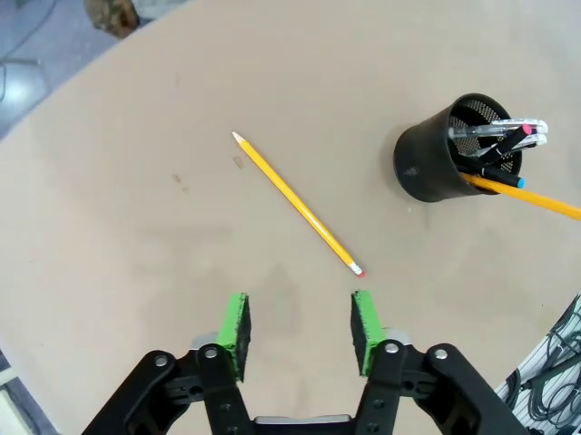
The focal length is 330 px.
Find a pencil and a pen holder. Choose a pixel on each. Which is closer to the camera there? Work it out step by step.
Pencil: pixel (242, 142), depth ≈ 29.1 cm
Pen holder: pixel (427, 172), depth ≈ 25.6 cm
Depths: 25.6 < 29.1
Closer: pen holder
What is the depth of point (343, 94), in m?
0.306
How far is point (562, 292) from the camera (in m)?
0.341
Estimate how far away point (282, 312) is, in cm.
29.9
